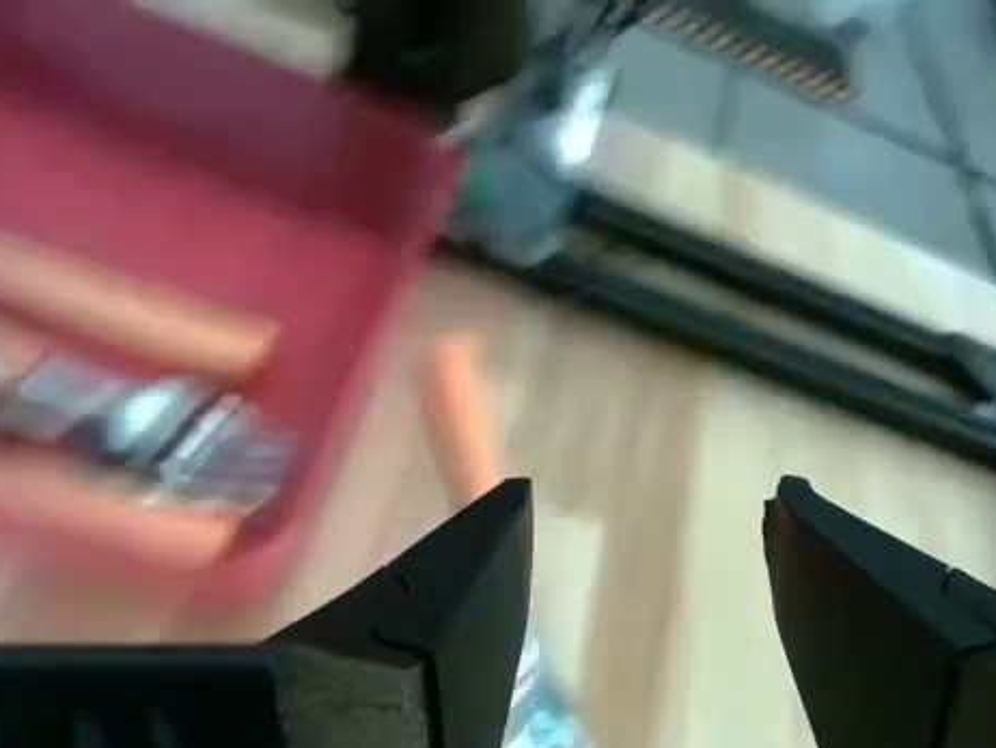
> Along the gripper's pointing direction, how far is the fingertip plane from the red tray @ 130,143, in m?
0.221m
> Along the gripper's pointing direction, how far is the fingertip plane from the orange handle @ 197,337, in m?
0.149m
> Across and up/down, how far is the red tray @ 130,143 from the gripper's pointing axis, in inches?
8.0in left; 2.0in up
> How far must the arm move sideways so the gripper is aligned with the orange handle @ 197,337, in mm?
150mm left
